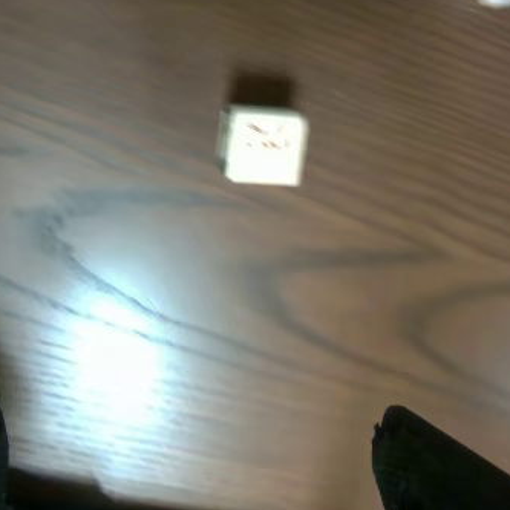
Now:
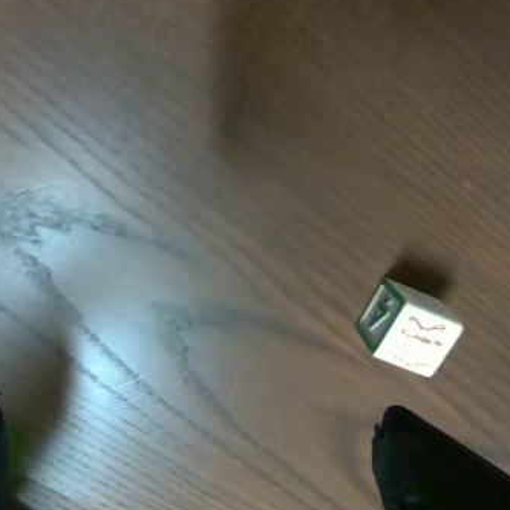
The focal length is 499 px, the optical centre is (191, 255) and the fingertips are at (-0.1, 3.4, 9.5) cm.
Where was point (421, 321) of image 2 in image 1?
[260, 126]
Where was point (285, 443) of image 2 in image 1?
[207, 313]
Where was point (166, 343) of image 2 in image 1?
[47, 250]
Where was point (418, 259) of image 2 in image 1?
[252, 74]
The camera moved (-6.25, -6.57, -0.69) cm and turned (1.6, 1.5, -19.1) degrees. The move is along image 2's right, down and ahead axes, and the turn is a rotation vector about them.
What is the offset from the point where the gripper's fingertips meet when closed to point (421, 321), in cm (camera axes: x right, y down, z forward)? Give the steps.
Same point in image 1: (260, 126)
Lens distortion: small
Without the rotation = (260, 126) rotated by (-1.6, -1.5, 19.1) degrees = (282, 168)
Disparity in y = 168 - 321 = -153 px
Pixels from centre = 168 - 255 = -87 px
Depth = (focal length · move down - pixels from centre · move ahead) / disparity = (499 · (-6.57) - (-87) · (-0.69)) / (-153) = (-3278.43 - 60.03) / (-153) = -3338.46 / (-153) = 21.8 cm
Right of the camera = (x - centre x) · depth / focal length = (421 - 191) · 21.8 / 499 = 10.0 cm
Down from the camera = (y - centre y) · depth / focal length = (321 - 255) · 21.8 / 499 = 2.9 cm
Offset = (right, down, depth) - fingertips = (10.0, 2.9, 21.8) - (-0.1, 3.4, 9.5) = (10.1, -0.5, 12.3) cm
Between the fingers? no
